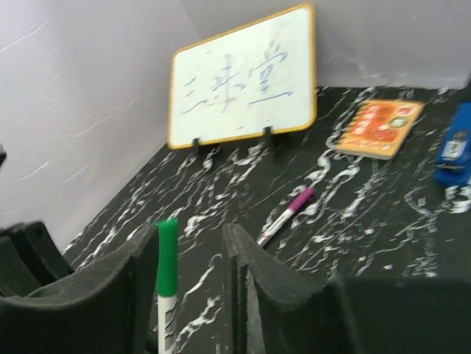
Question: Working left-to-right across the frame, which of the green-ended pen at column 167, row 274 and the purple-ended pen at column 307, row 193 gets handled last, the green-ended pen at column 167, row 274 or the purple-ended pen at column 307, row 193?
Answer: the purple-ended pen

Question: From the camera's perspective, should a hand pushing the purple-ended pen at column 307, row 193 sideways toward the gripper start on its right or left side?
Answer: right

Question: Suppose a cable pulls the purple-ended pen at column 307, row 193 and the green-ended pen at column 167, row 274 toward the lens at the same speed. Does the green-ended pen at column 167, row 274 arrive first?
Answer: yes

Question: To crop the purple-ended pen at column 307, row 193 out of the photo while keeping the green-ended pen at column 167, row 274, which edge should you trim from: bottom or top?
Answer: top

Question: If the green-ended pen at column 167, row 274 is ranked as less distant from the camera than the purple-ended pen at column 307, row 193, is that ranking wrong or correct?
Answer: correct

